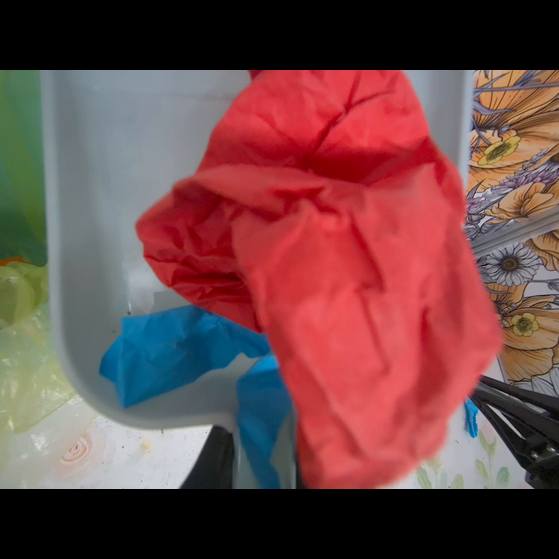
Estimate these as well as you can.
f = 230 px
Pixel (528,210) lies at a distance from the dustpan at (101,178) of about 95 cm.
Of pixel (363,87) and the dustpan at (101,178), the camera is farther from the dustpan at (101,178).
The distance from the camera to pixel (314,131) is 7 cm.
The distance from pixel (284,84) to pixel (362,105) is 2 cm.
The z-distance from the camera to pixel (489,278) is 80 cm.
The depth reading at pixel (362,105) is 7 cm.
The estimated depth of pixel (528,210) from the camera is 67 cm.
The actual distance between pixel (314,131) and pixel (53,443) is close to 22 cm.
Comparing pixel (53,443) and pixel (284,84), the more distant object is pixel (53,443).
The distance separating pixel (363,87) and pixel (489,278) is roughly 98 cm.
